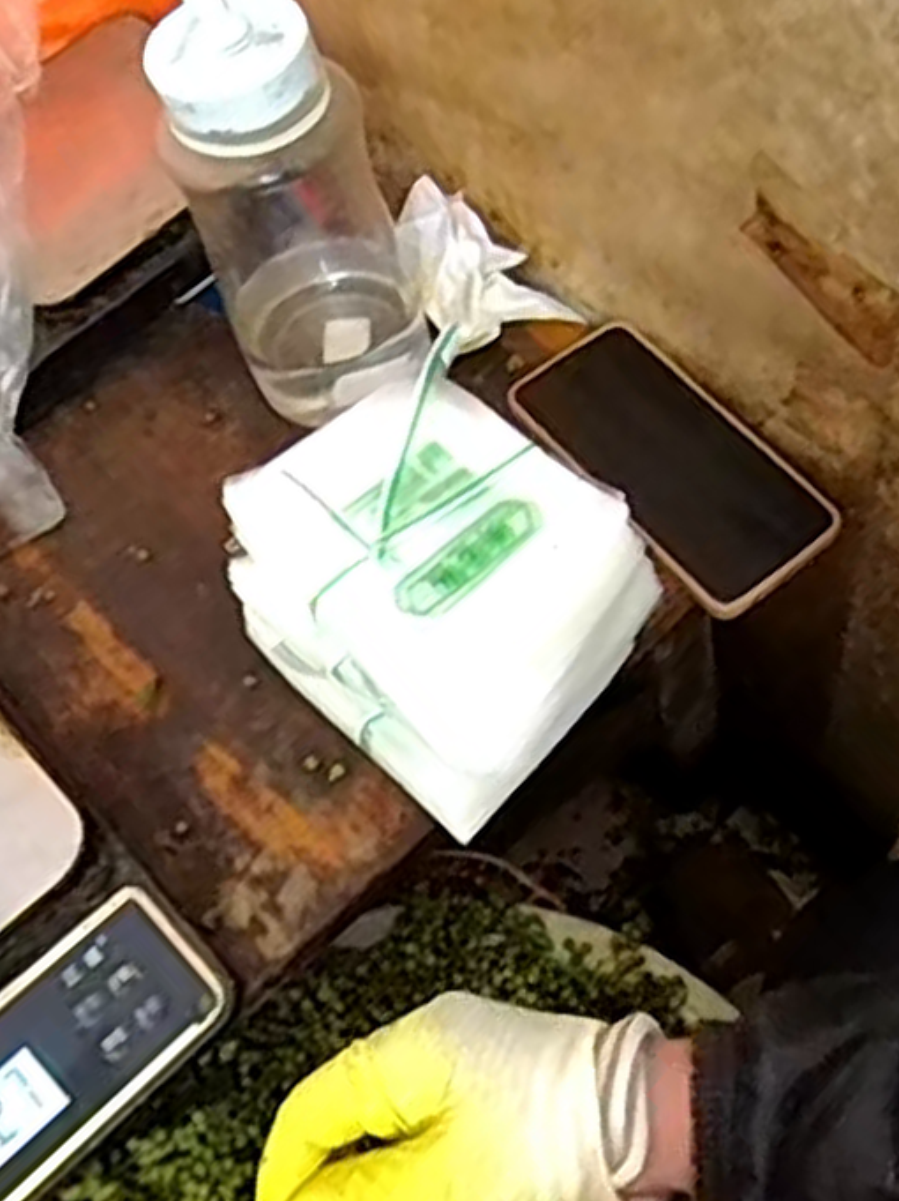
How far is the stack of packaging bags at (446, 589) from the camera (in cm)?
51.4
